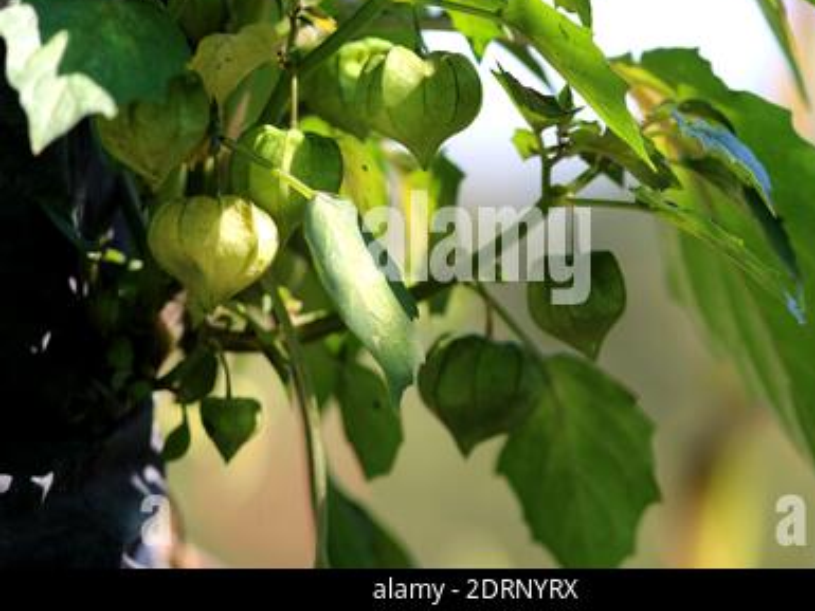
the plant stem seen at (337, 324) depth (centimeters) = 62
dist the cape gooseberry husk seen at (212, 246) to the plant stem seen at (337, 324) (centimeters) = 9
